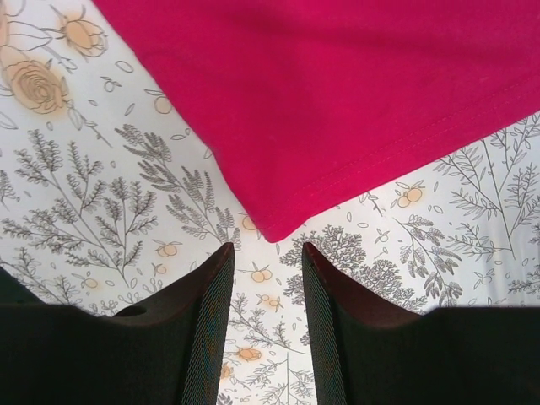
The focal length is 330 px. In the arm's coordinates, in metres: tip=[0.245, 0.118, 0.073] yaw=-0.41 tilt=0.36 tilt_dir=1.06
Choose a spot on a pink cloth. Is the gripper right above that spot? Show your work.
Pink cloth: at (319, 100)
Spot straight below the gripper: (264, 187)
Gap right in the picture ≈ 0.030 m
Gap up in the picture ≈ 0.051 m
Picture right, in the arm's axes = (cos(yaw), sin(yaw)) = (cos(-0.41), sin(-0.41)) = (0.917, -0.399)
Picture up, in the arm's axes = (-sin(yaw), cos(yaw)) = (0.399, 0.917)
Move = gap right · picture right + gap up · picture up = 0.030 · (0.917, -0.399) + 0.051 · (0.399, 0.917) = (0.048, 0.035) m
New position = tip + move = (0.245, 0.118) + (0.048, 0.035) = (0.293, 0.153) m
Length of the move = √(0.048² + 0.035²) = 0.059 m
Lined up (within 0.02 m)? 0.059 ≥ 0.02, so no
